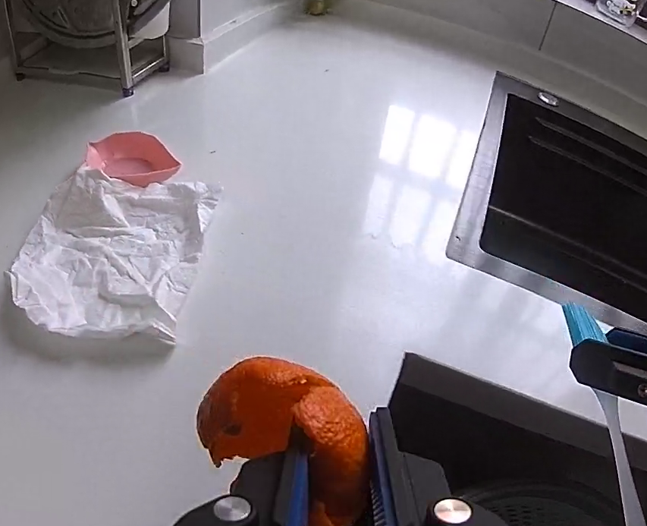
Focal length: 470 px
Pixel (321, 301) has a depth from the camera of 0.30 metres.
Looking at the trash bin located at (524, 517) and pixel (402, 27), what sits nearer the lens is the trash bin located at (524, 517).
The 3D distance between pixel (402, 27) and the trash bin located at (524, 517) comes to 0.70 metres.
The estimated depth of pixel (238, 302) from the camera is 0.29 metres.
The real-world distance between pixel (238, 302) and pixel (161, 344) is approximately 0.06 metres.
